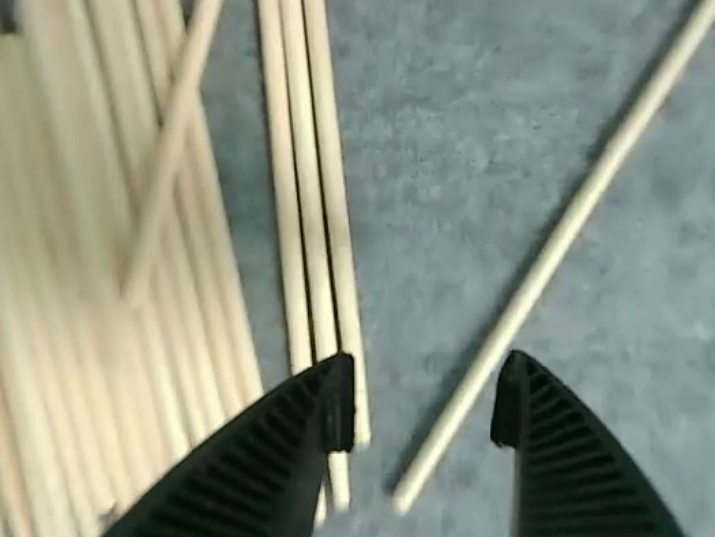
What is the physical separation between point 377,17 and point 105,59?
0.247ft

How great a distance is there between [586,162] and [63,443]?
16.8cm

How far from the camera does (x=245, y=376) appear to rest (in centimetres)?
17.1

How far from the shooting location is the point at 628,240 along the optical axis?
18.1 cm

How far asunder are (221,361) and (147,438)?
0.103 ft

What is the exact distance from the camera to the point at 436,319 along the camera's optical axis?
17.9 cm

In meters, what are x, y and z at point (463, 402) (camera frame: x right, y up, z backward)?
(0.031, -0.039, -0.179)

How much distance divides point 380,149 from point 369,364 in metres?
0.062

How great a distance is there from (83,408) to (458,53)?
0.144 metres

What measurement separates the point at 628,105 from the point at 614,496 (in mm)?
131

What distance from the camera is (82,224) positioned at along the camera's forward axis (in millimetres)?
167

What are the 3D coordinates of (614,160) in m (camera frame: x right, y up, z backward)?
(0.076, 0.032, -0.178)

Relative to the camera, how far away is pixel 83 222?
0.167m

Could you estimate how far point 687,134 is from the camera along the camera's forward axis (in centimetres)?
18.0

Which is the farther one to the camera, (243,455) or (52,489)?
(52,489)

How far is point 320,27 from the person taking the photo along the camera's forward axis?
16.9 centimetres

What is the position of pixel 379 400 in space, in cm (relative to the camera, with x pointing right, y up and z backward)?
(0.6, -3.8, -17.9)

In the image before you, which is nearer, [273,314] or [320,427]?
[320,427]

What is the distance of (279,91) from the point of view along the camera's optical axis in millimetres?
168

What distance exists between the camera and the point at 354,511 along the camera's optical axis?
0.594 ft

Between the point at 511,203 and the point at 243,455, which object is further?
the point at 511,203
